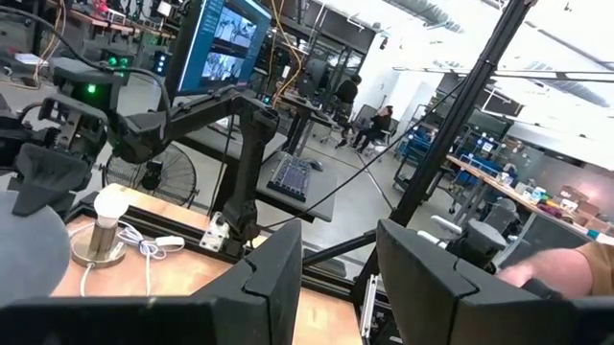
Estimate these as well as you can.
In the direction the gripper is pointing, how far off is the cap at [23, 259]?
[A] 15.5 cm
[B] 22.7 cm
[A] 15.5 cm
From the gripper's perspective, how far above or below its aim is the cap at [23, 259]?
[A] 12.2 cm up
[B] 12.2 cm down
[B] 12.2 cm down
Would the gripper have to move left or right to meet the cap at [23, 259]?
[A] left
[B] right
[A] left
